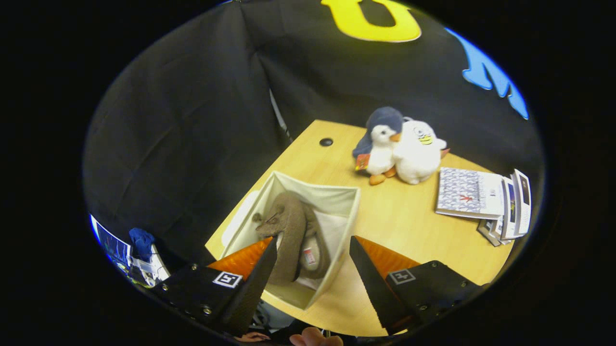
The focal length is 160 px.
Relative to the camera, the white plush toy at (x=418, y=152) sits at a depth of thirty-one centimetres.
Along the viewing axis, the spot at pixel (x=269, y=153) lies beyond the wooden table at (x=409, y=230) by sixty-two centimetres.
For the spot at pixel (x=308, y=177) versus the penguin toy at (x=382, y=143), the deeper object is the spot at pixel (x=308, y=177).
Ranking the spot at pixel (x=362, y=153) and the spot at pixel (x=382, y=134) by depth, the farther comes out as the spot at pixel (x=362, y=153).
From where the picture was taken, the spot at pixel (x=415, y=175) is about thirty-five centimetres away.
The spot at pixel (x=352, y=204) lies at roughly twenty-nine centimetres from the camera.
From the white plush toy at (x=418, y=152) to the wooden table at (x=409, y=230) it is twenty-three centimetres.
